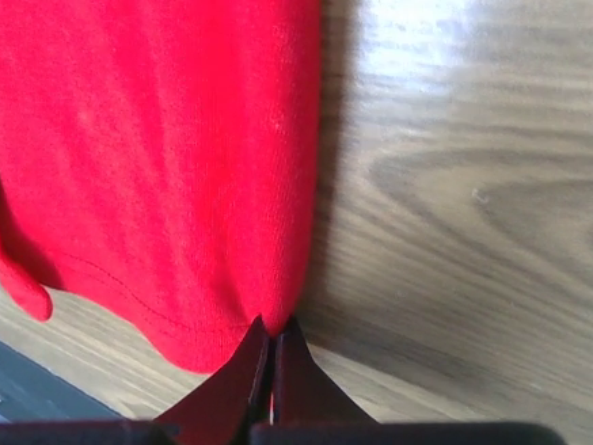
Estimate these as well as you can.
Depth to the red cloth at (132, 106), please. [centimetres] 13.0 cm
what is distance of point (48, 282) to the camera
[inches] 8.0 in
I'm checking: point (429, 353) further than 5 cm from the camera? Yes
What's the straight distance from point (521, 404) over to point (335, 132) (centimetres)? 7.5 cm
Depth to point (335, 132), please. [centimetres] 10.6 cm
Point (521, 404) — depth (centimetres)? 11.9 cm
